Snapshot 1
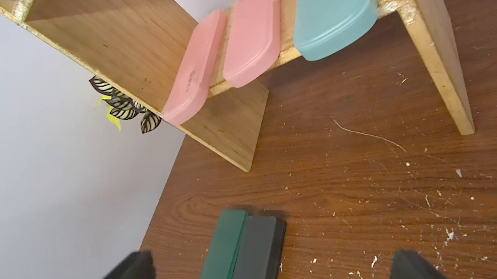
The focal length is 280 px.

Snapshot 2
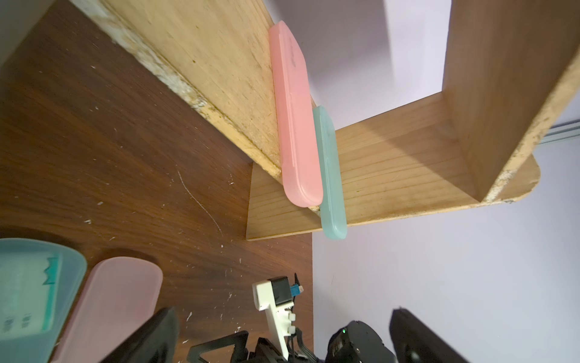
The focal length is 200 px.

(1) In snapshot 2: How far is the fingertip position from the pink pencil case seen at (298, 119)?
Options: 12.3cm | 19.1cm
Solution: 19.1cm
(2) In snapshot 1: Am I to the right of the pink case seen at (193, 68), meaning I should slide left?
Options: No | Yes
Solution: Yes
